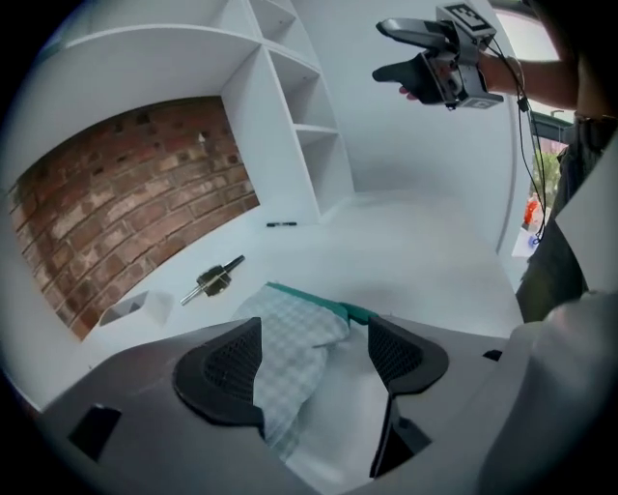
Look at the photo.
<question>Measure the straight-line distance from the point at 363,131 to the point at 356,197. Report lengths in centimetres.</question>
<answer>approx 29.5 cm</answer>
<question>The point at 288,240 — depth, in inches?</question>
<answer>That's 14.3 in.</answer>
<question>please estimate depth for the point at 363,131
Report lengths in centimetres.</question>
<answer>About 50.4 cm from the camera.</answer>
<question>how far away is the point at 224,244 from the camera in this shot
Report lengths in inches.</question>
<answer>About 15.8 in from the camera.</answer>
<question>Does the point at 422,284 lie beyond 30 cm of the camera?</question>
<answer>No</answer>
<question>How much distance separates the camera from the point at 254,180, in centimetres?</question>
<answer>Maybe 43.6 cm.</answer>
